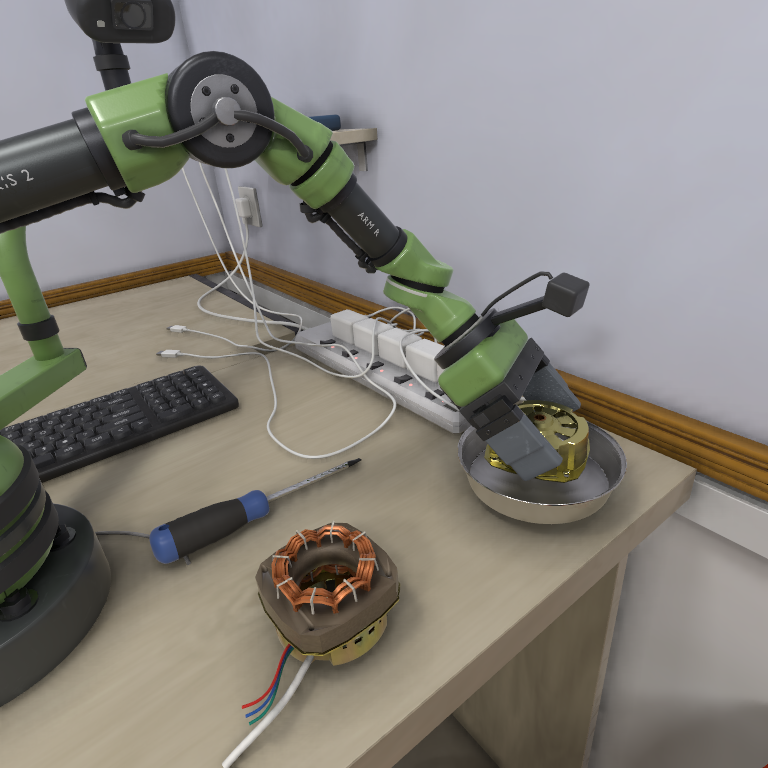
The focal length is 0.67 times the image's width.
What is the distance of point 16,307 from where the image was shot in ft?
1.57

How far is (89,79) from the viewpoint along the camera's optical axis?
1.10 m

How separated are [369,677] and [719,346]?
0.42m

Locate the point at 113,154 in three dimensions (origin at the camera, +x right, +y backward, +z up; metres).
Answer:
(-0.159, -0.308, 0.135)

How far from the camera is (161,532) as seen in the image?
44.2 centimetres

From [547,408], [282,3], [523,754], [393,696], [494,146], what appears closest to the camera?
[393,696]

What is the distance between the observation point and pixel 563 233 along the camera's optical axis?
1.908 feet

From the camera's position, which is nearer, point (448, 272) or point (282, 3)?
point (448, 272)

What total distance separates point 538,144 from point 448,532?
420mm

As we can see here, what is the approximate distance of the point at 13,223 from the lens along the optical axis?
324mm

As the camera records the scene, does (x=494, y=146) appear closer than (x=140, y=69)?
Yes

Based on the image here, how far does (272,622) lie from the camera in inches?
14.02

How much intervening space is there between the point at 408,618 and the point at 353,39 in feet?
2.48

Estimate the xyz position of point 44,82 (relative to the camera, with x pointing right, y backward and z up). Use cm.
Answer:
(-68.2, -105.4, 60.6)

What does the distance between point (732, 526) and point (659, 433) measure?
10.7 centimetres

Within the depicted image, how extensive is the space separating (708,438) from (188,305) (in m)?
0.96

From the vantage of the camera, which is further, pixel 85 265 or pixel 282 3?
pixel 85 265

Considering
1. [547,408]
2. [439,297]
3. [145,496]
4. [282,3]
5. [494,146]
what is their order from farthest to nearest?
[282,3] > [494,146] > [145,496] > [547,408] > [439,297]

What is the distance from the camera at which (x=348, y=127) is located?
2.696ft

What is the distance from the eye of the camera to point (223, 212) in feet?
4.42

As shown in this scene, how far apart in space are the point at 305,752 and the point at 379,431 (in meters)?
0.35

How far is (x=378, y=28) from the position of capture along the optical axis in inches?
27.55

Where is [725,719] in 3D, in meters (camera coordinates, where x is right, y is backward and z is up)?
(0.402, -0.619, -0.395)
